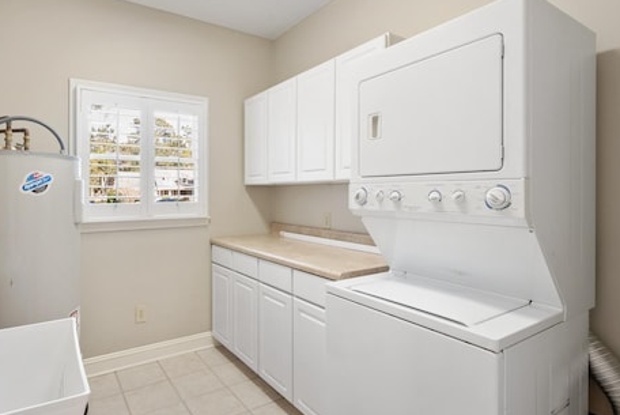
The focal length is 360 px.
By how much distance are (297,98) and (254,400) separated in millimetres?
2038

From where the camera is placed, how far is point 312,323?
193cm

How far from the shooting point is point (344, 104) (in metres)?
2.20

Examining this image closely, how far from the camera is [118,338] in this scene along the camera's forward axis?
8.39ft

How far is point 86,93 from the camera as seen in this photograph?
2.37m

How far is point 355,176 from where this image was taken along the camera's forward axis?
166cm

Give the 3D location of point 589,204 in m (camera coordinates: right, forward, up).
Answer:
(1.04, 1.52, 0.01)

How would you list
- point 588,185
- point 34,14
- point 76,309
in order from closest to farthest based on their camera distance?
1. point 588,185
2. point 76,309
3. point 34,14

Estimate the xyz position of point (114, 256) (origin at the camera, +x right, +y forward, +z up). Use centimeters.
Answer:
(-147, 254, -37)

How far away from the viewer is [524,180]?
1.17 metres

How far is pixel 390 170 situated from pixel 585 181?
0.70 m

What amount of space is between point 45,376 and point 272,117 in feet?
7.28

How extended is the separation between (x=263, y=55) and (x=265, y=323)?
2.44 metres

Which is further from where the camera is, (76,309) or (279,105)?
(279,105)

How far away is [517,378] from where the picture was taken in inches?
44.2

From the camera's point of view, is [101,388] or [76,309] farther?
[101,388]

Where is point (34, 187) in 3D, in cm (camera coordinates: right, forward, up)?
(-135, 161, 10)

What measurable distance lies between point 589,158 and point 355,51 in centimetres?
123

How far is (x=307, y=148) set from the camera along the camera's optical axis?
2485mm

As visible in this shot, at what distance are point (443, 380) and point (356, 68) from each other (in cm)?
126

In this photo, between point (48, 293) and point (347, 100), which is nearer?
point (48, 293)

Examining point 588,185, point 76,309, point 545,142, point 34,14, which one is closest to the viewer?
point 545,142

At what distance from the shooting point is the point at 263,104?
2929mm
